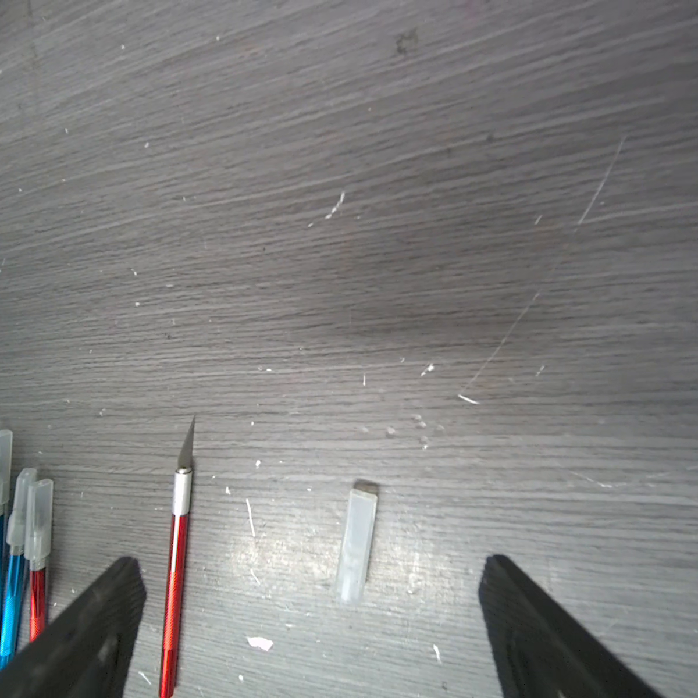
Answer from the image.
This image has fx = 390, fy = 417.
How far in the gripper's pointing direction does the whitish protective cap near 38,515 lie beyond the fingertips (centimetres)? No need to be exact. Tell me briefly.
Around 10 centimeters forward.
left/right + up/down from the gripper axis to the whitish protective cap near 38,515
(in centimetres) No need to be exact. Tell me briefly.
Shift 17 centimeters to the left and 10 centimeters down.
